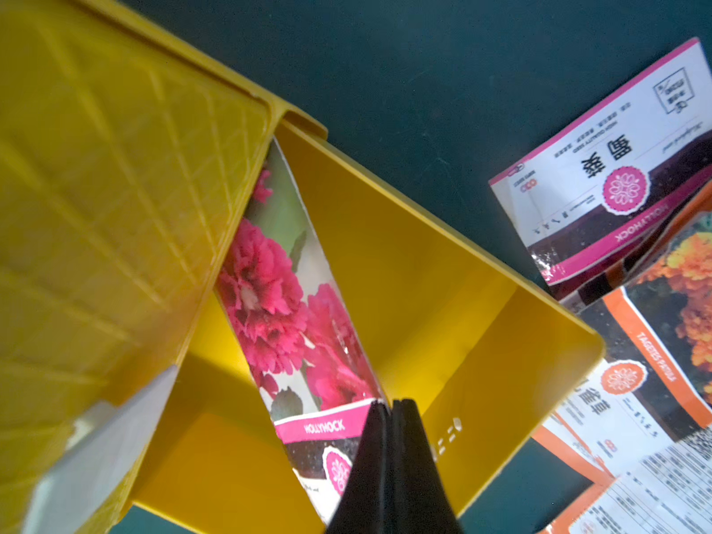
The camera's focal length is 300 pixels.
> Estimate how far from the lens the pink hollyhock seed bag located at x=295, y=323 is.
112 millimetres
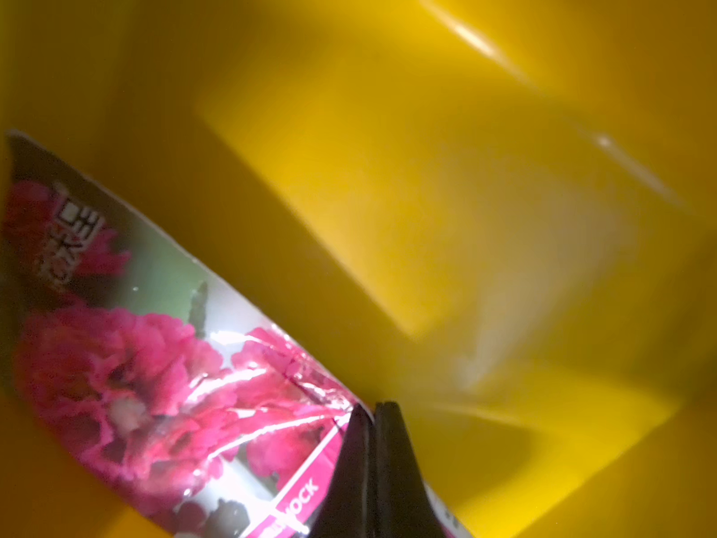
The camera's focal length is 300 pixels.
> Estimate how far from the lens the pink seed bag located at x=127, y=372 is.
94 millimetres
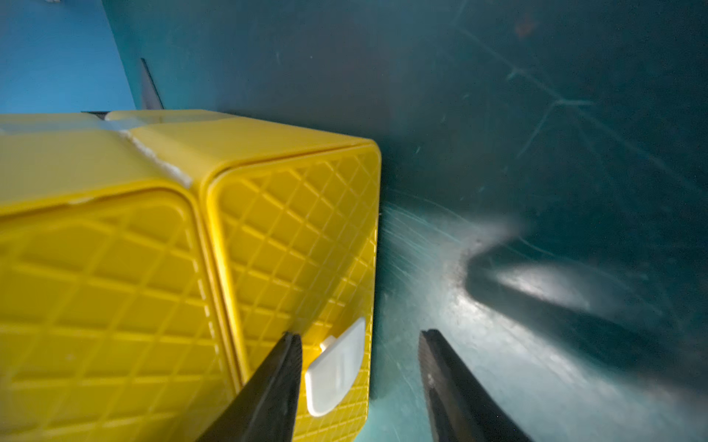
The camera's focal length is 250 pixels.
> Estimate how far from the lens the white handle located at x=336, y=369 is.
107 millimetres
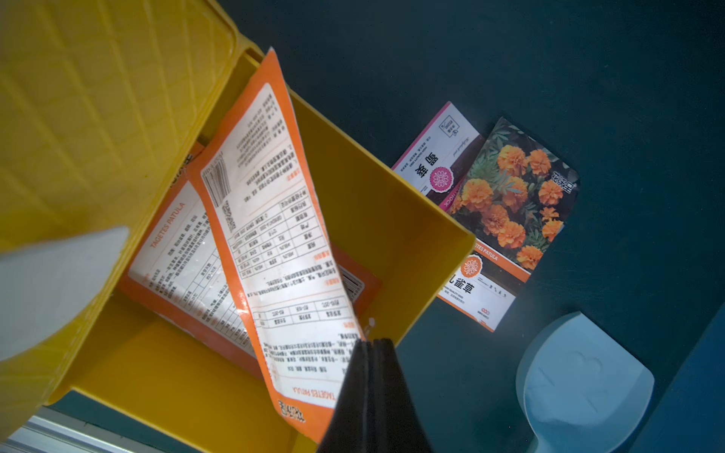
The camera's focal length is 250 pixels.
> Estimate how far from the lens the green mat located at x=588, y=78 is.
251 millimetres
